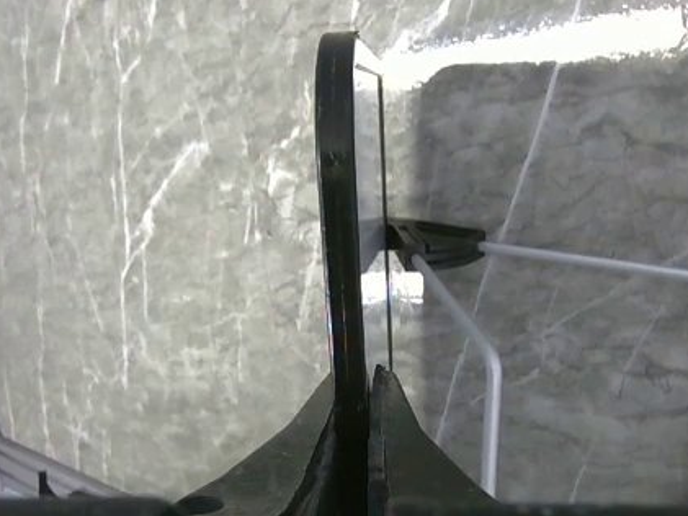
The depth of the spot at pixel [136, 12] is four hundred nineteen millimetres.
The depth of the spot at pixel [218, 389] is four hundred sixty-three millimetres.
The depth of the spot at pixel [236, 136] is three hundred eighty-seven millimetres.
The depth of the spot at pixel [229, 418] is four hundred sixty-three millimetres.
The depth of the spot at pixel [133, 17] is four hundred twenty-one millimetres.
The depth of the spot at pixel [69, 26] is four hundred sixty-nine millimetres.
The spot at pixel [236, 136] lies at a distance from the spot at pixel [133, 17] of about one hundred ten millimetres.
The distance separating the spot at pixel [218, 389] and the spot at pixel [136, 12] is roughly two hundred fifty-four millimetres.
